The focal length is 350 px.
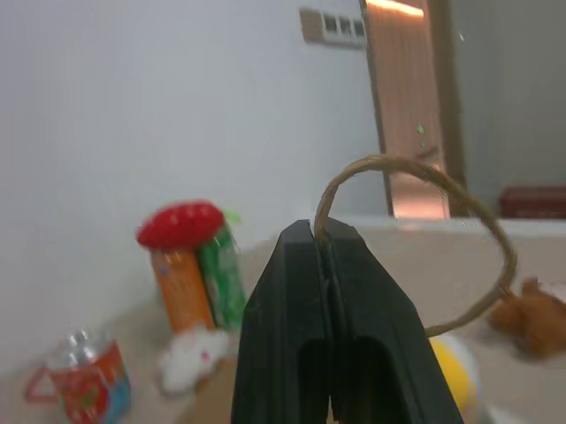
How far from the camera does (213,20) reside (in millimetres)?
797

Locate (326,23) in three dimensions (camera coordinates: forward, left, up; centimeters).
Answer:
(105.5, -13.5, 57.0)

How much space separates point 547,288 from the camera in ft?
1.20

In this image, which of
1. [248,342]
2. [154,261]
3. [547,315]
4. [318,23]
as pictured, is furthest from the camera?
[318,23]

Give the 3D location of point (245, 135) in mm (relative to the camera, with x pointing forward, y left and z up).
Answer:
(841, 87, 182)

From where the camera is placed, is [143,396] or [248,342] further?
[143,396]

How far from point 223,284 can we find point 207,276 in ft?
0.08

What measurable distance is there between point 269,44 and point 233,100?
20.1 centimetres

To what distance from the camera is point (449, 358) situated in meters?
0.28

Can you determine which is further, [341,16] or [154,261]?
[341,16]

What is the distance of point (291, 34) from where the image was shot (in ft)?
3.15

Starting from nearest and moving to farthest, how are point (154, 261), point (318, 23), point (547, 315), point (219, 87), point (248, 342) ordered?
point (248, 342) < point (547, 315) < point (154, 261) < point (219, 87) < point (318, 23)

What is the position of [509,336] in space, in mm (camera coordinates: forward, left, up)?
(359, -236, -129)

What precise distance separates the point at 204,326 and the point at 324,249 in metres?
0.42

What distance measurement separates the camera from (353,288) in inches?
2.56

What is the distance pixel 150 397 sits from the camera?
1.293 feet

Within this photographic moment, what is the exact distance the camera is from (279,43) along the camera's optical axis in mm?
925

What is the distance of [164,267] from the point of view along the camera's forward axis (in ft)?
1.47

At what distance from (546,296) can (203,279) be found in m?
0.40

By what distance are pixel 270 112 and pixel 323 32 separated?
358 millimetres

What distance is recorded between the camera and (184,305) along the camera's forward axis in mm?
455

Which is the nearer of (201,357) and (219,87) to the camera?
(201,357)
